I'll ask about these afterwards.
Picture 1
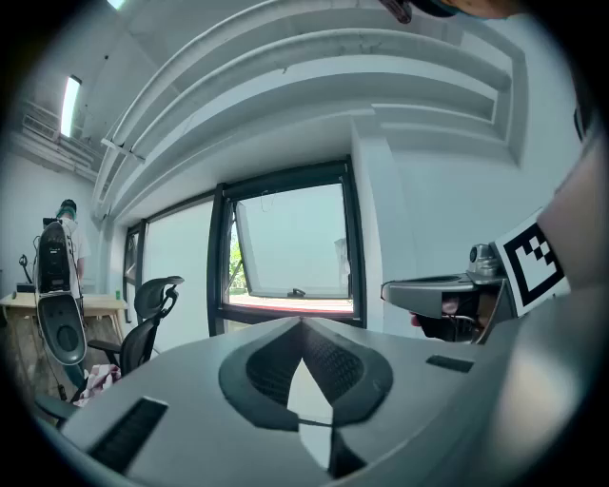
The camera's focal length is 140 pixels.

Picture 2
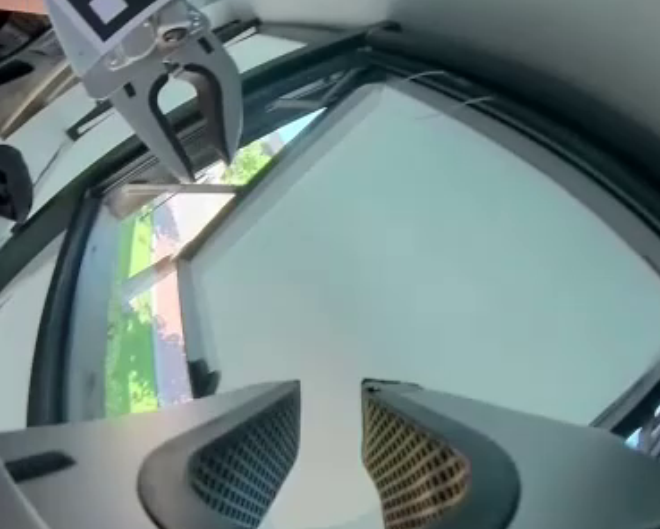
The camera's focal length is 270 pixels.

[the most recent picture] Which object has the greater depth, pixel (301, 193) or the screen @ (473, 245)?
Pixel (301, 193).
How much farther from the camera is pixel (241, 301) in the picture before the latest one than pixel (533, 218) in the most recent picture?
68 centimeters.
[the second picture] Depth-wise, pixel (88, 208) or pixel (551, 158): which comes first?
Pixel (551, 158).
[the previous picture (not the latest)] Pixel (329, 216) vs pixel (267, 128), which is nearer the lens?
Pixel (267, 128).
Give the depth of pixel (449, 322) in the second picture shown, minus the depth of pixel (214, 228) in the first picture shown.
-51 centimeters.
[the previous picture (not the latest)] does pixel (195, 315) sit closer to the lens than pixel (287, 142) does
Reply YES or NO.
NO.
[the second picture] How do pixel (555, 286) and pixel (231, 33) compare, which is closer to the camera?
Pixel (555, 286).
